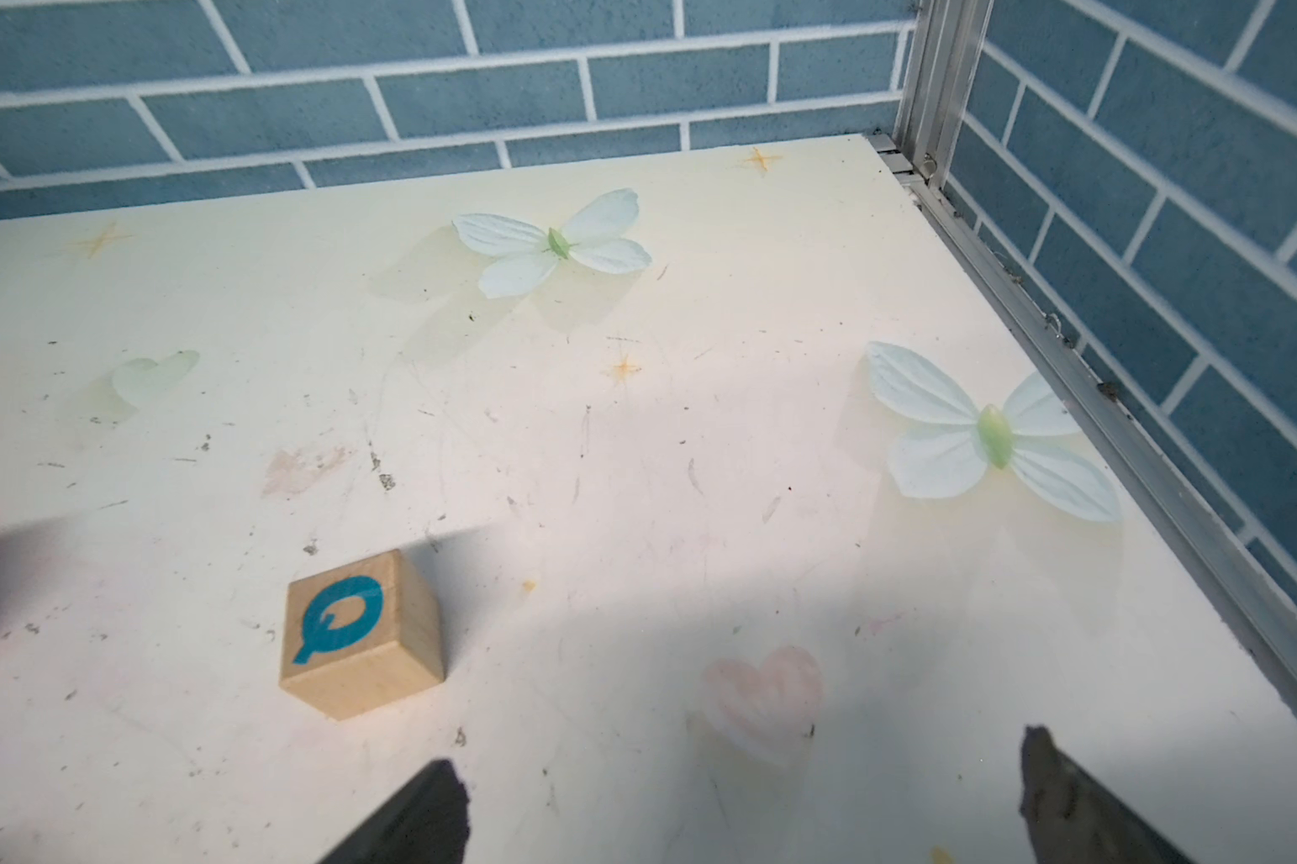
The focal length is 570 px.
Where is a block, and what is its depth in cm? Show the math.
Pixel: (364, 653)
Endpoints: (334, 569), (379, 706)
Size in the image = sqrt((379 - 334)^2 + (706 - 569)^2) = 144 px
Actual size: about 3.9 cm
Depth = focal length * actual size / size in the image = 570 * 3.9 / 144 = 15.4 cm
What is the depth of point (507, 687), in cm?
17.3
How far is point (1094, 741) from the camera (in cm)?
16.6
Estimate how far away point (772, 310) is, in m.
0.284
